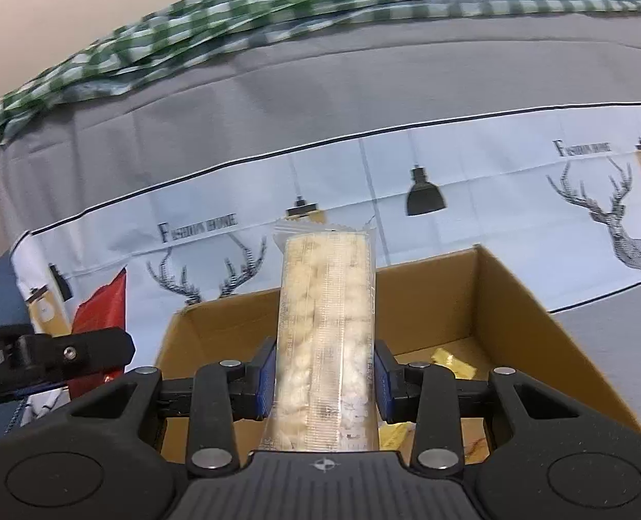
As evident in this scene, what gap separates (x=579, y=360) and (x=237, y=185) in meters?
0.460

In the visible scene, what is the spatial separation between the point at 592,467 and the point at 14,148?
0.727 metres

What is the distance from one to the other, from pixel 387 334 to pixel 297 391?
249 mm

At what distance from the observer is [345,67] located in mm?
496

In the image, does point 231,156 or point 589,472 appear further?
point 231,156

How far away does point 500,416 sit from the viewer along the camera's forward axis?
0.074 meters

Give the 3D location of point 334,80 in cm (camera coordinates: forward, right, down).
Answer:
(49.9, 1.9, -25.2)

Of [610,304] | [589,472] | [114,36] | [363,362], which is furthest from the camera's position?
[114,36]

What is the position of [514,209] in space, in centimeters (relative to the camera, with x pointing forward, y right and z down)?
(50.6, 28.0, -7.3)

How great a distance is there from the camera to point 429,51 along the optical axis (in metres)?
0.496

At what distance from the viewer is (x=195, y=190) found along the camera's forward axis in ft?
1.723

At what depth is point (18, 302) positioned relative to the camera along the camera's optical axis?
16.90 inches

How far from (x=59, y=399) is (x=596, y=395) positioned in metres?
0.595

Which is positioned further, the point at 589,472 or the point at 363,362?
the point at 363,362

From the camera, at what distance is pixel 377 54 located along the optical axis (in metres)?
0.495

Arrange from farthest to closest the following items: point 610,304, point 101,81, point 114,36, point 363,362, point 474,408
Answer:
point 114,36 → point 101,81 → point 610,304 → point 363,362 → point 474,408

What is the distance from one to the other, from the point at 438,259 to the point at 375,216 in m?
0.211

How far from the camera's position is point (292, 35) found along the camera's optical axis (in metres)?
0.479

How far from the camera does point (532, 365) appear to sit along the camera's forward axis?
254 mm

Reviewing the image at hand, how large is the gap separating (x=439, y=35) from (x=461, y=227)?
0.296 m

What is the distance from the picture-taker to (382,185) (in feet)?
1.705

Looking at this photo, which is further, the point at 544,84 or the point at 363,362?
the point at 544,84

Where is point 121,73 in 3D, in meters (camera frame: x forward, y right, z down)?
(0.474, -0.301, -0.280)
